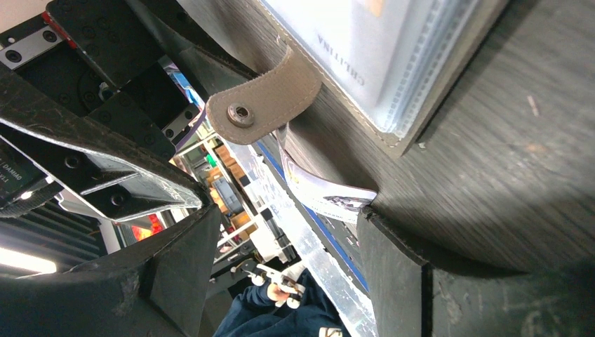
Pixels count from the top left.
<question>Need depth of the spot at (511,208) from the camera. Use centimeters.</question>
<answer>About 7 cm from the camera.</answer>
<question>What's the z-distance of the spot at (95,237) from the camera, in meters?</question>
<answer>Depth: 3.72 m.</answer>
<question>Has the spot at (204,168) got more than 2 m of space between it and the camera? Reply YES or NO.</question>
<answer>YES</answer>
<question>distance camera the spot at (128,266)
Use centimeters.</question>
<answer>Looks like 7 cm.</answer>
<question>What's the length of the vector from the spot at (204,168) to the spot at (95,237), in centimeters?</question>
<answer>It's about 161 cm.</answer>
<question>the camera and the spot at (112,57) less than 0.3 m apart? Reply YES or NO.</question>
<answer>YES</answer>
